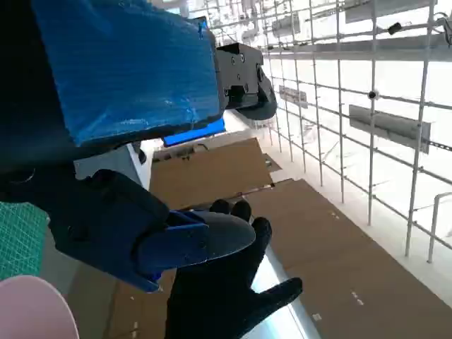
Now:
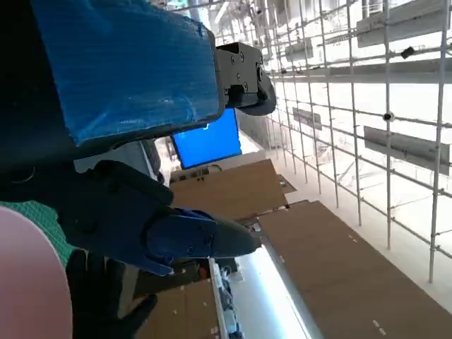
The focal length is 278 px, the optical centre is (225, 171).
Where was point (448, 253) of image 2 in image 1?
[424, 228]
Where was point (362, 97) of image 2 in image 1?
[348, 74]
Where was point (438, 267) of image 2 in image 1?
[414, 241]
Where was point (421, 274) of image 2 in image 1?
[398, 248]
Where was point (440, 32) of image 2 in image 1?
[428, 7]
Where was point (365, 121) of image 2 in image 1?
[350, 99]
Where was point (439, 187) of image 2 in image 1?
[419, 165]
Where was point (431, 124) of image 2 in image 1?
[414, 103]
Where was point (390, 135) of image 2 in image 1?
[375, 114]
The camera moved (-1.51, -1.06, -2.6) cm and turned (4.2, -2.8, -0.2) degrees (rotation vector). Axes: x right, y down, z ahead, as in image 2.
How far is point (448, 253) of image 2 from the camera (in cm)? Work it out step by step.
In image 1: (424, 228)
Lens distortion: small
Corrected for the turn = (424, 228) rotated by (-4.2, 2.8, 0.2) degrees = (449, 253)
Parallax in x = 449 - 448 = 1 px, too small to triangulate
Depth by eye ≈ 237.5 cm
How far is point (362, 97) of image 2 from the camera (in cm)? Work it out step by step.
In image 1: (348, 74)
Lens distortion: small
Corrected for the turn = (348, 74) rotated by (-4.2, 2.8, 0.2) degrees = (362, 95)
Parallax in y = 95 - 97 = -2 px, too small to triangulate
Depth by eye ≈ 311.6 cm
